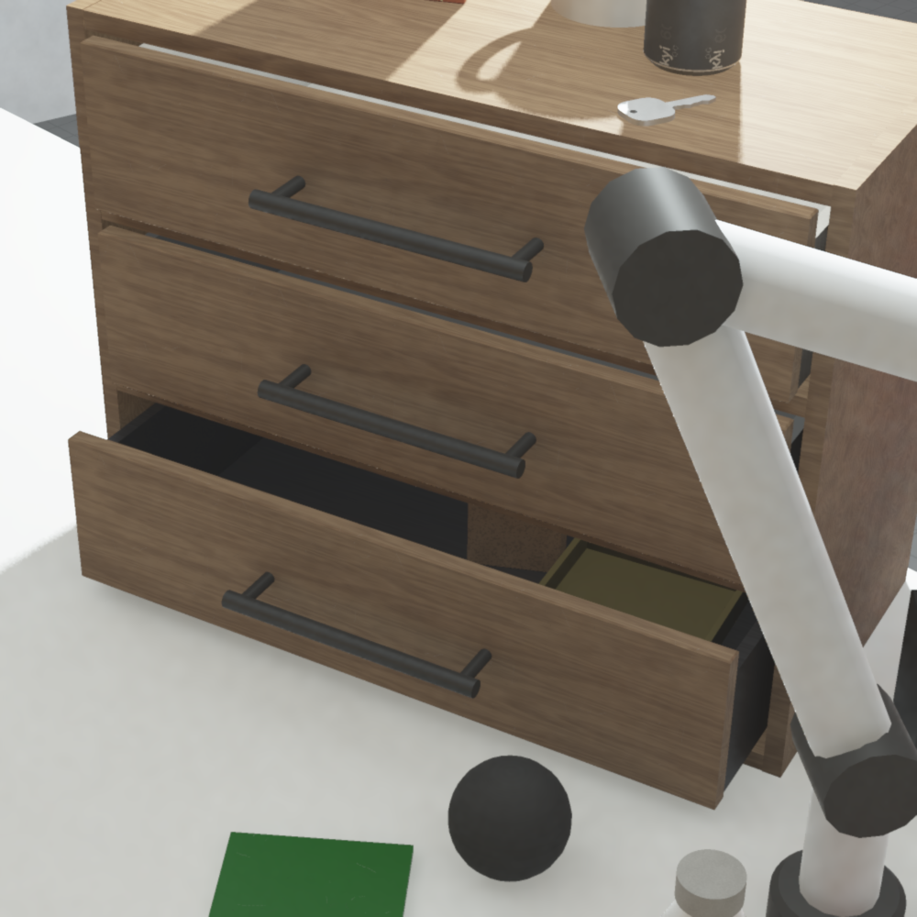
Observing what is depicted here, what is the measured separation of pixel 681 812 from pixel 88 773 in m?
0.34

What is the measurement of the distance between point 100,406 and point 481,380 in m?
0.47

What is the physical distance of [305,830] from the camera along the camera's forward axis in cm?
114.7

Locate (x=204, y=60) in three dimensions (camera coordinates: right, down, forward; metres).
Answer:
(-0.156, -0.244, 1.263)

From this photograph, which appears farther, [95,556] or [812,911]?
[95,556]

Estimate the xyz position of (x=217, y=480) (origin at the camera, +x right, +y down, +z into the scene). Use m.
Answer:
(-0.143, 0.013, 1.226)

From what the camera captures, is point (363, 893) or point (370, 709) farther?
point (370, 709)

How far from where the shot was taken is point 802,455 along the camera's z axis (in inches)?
42.25

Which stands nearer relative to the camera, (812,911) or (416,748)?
(812,911)

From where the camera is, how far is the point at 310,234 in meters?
1.15

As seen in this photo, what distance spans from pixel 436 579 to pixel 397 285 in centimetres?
16.7

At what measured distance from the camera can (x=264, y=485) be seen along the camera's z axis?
4.620 ft

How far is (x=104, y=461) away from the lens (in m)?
1.26

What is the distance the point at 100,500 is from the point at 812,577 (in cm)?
51.6

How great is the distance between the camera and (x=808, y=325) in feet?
2.75

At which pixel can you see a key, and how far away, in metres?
(657, 109), 1.055 metres

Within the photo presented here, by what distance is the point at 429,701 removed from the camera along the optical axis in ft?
3.99

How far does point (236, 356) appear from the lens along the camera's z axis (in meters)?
1.23
